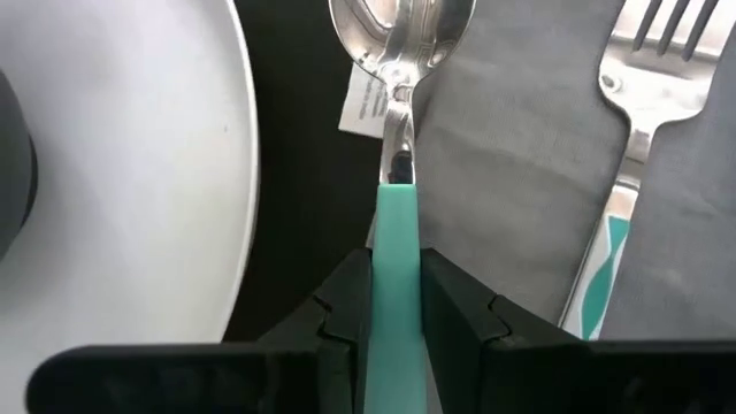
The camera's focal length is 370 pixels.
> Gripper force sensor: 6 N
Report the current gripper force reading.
The gripper force reading is 6 N.
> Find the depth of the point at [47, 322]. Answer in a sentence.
In camera coordinates, the point at [47, 322] has a depth of 0.147 metres.
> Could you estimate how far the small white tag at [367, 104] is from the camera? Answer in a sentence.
Measured from the camera, the small white tag at [367, 104] is 0.130 metres away.
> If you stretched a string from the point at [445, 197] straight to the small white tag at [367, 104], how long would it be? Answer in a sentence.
The actual distance between the point at [445, 197] and the small white tag at [367, 104] is close to 0.042 metres.
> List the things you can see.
Spoon, fork, white plate, white tag, grey fabric-like surface, black gripper
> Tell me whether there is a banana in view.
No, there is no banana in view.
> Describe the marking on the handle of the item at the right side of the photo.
It has a wavy teal design on a white background.
